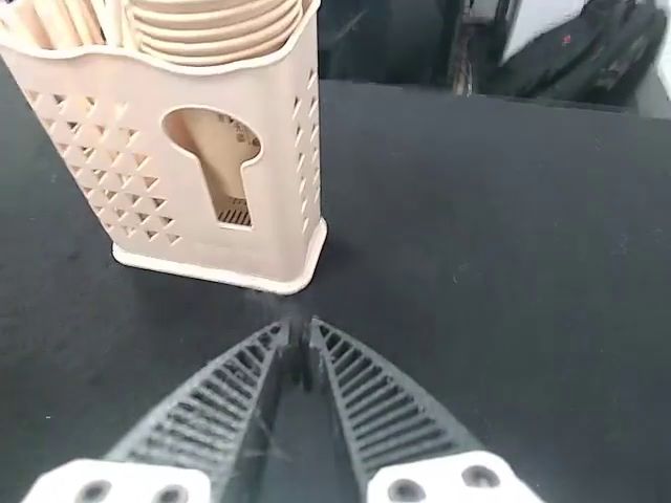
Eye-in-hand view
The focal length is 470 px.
Tell me the distance from the viewpoint to the spot at pixel (410, 168). A rough figure will do. Say it as you would aloud. -> thirty-five centimetres
When you look at this photo, can you tell me which of the two, the spot at pixel (415, 97) or the spot at pixel (477, 263), is positioned farther away from the camera that took it? -> the spot at pixel (415, 97)
I want the one farther from the camera, the spot at pixel (121, 111) or the spot at pixel (371, 181). -> the spot at pixel (371, 181)
What distance is the spot at pixel (121, 280) from the camera at? A rough figure will do. Say it as you would aloud. -> thirty centimetres
At what distance from the camera does the spot at pixel (524, 271) appear? A rough figure will do. Say it as you would aloud. -> twenty-nine centimetres
